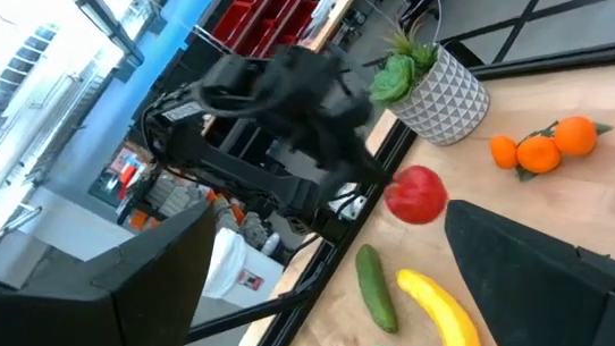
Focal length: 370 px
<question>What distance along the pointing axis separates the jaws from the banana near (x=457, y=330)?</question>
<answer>20.2 cm</answer>
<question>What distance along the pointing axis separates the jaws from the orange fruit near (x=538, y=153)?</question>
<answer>30.3 cm</answer>
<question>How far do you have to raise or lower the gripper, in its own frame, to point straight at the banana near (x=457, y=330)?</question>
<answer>Down 26.0 cm</answer>
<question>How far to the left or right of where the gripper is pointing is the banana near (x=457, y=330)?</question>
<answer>Right 16.4 cm</answer>
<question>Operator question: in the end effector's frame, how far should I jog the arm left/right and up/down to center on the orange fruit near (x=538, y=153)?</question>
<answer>Right 27.4 cm / down 9.6 cm</answer>
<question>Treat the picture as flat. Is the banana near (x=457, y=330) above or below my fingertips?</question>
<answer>Below</answer>
